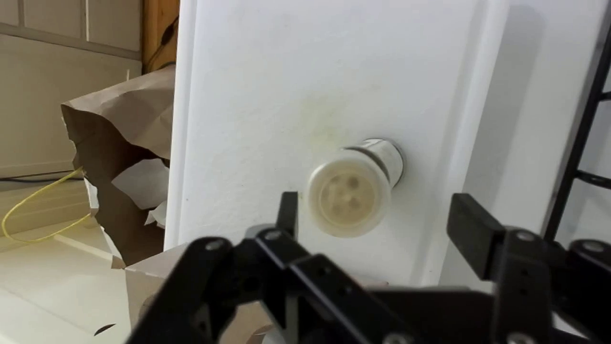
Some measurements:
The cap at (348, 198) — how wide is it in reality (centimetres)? about 4.3 cm
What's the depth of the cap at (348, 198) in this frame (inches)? about 7.0 in
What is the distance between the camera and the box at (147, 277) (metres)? about 0.296 m
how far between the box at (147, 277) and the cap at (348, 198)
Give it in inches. about 8.3 in
